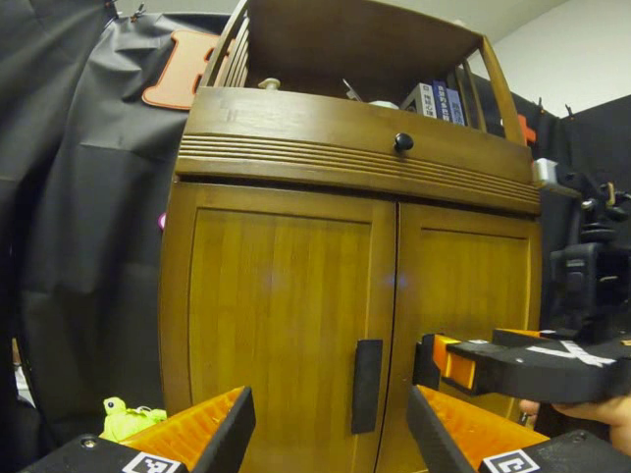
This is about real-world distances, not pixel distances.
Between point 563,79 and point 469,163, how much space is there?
131.0 cm

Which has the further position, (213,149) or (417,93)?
(417,93)

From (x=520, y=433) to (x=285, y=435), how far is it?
1.089 ft

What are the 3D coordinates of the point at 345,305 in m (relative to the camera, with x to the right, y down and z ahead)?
(0.035, 0.092, 0.358)

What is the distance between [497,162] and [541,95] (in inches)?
50.00

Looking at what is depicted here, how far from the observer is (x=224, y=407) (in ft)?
0.394

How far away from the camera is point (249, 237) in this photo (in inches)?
13.74

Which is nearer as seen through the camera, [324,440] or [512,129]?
[324,440]

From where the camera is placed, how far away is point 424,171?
402 millimetres

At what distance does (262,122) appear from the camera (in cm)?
37.2

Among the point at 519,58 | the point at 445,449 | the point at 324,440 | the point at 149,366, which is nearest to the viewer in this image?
the point at 445,449

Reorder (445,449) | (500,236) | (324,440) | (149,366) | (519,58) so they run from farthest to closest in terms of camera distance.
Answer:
(519,58) → (149,366) → (500,236) → (324,440) → (445,449)

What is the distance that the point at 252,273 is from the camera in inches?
13.52

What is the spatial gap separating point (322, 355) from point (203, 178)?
27.7 centimetres

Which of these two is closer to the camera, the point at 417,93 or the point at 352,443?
the point at 352,443

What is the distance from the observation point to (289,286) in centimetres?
35.0

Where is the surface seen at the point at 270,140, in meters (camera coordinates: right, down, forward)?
(-0.056, -0.134, 0.369)

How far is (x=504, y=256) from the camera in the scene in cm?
41.6

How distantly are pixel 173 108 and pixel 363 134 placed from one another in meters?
0.597

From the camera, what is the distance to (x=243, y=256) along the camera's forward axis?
0.344 meters

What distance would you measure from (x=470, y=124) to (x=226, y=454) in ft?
2.654

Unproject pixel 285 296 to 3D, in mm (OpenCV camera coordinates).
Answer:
(-35, 77, 347)

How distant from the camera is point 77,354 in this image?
51.9 centimetres
